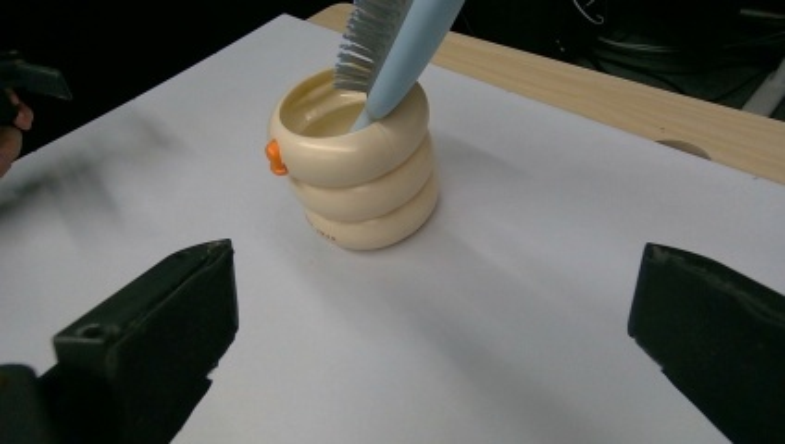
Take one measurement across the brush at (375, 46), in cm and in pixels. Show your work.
Actual span ≈ 3.9 cm
Edges: (347, 28), (419, 73)
Apparent span = √((419 - 347)² + (73 - 28)²) = 85 px
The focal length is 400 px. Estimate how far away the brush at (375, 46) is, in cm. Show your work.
Depth = focal length × actual span / apparent span = 400 × 3.9 / 85 = 18.4 cm
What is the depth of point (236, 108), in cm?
45.6
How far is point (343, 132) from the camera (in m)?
0.289
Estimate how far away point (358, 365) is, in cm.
24.0
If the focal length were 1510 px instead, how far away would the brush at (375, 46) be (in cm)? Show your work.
Depth = focal length × actual span / apparent span = 1510 × 3.9 / 85 = 69.3 cm
